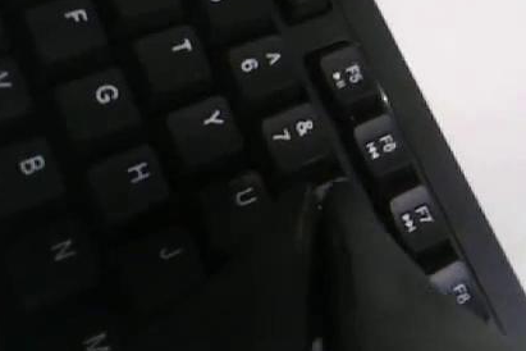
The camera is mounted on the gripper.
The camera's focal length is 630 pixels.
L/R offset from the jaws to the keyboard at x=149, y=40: Left 0.039 m.
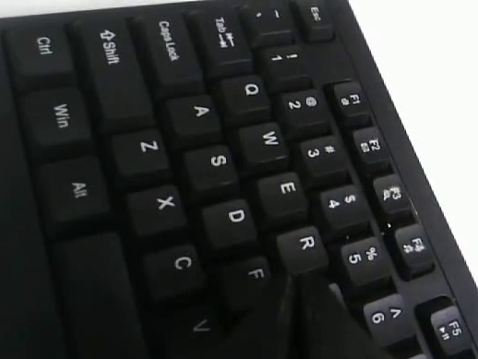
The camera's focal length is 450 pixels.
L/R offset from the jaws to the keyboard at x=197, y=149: Left 0.031 m.
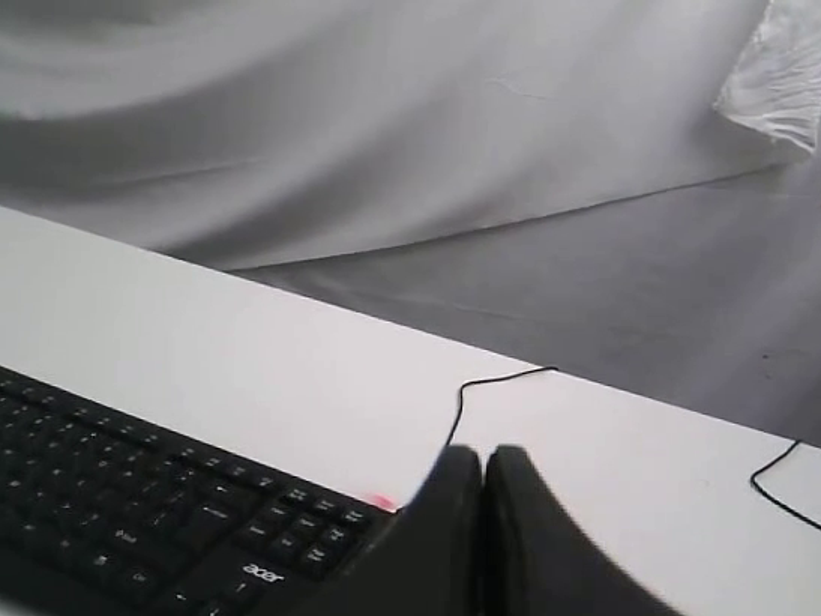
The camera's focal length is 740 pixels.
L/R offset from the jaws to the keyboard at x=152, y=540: Left 0.167 m.
